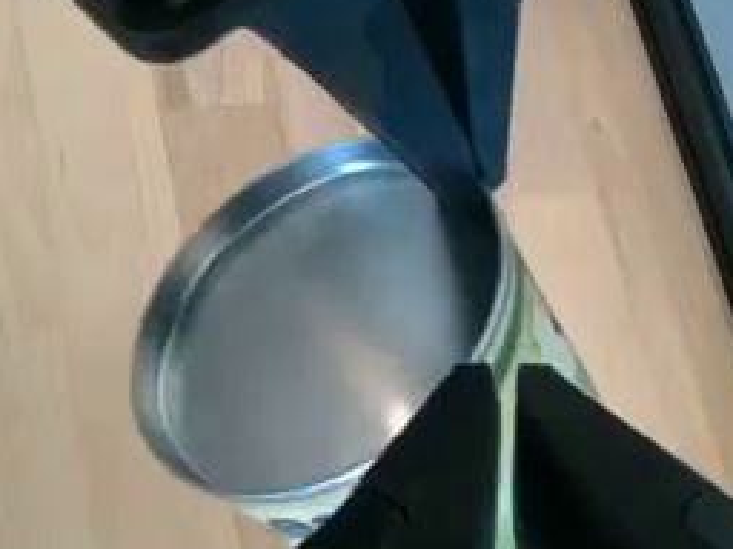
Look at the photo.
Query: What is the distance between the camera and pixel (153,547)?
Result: 320 mm
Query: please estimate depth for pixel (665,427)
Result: 395 mm
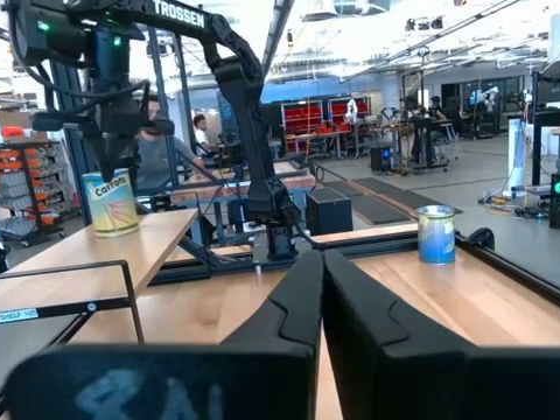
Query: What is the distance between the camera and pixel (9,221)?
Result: 4666 mm
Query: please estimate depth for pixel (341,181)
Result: 5620 mm
